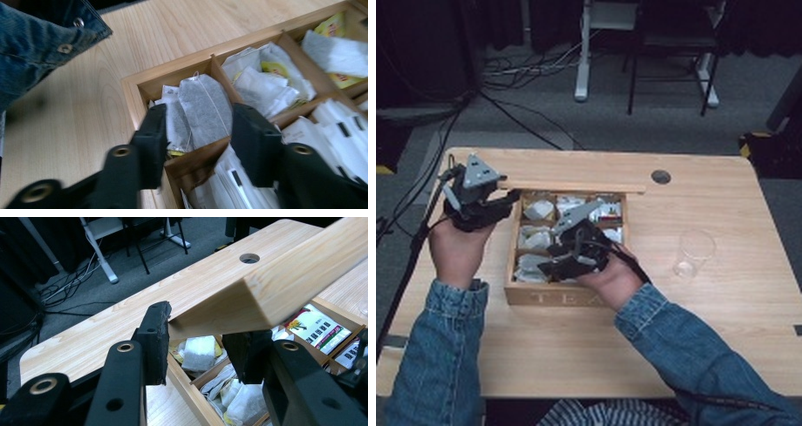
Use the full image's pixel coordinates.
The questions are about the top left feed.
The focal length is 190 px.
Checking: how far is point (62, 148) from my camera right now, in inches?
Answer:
8.2 in
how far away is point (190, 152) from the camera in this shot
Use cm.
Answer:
12.5 cm
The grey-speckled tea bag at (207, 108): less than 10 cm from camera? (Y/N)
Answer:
N
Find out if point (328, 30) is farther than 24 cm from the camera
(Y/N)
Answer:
N
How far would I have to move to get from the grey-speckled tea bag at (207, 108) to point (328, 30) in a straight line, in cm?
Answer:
14.3 cm
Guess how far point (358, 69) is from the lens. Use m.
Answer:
0.152 m
